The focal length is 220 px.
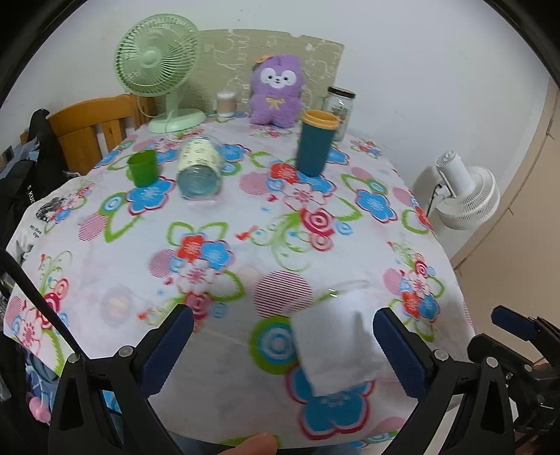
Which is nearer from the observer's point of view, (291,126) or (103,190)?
(103,190)

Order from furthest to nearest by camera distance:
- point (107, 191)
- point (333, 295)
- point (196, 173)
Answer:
point (107, 191), point (196, 173), point (333, 295)

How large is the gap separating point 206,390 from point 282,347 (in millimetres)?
79

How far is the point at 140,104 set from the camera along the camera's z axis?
0.457 meters

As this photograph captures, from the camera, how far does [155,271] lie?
20.4 centimetres

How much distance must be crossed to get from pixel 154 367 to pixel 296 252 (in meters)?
0.202

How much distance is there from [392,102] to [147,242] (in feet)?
2.477

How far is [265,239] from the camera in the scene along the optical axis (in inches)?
10.06

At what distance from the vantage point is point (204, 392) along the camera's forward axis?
0.139 m

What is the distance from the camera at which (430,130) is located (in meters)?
0.570

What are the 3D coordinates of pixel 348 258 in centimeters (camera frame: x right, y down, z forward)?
(8.2, 1.8, 25.4)

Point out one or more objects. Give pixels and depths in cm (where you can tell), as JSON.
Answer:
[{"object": "glass jar", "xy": [340, 105]}, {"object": "purple plush toy", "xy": [277, 91], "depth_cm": 44.6}, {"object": "small green cup", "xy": [142, 168], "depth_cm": 26.7}, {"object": "green fan", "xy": [158, 67]}, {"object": "tissue packet", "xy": [338, 338]}, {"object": "white floor fan", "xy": [466, 196]}]

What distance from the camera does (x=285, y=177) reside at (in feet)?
1.149

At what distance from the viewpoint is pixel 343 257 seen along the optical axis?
0.833 ft

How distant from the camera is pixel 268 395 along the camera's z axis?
146mm

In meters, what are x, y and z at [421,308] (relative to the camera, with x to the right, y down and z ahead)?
(0.175, 0.081, 0.219)

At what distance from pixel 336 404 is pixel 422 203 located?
0.966 metres

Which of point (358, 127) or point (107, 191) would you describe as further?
point (358, 127)
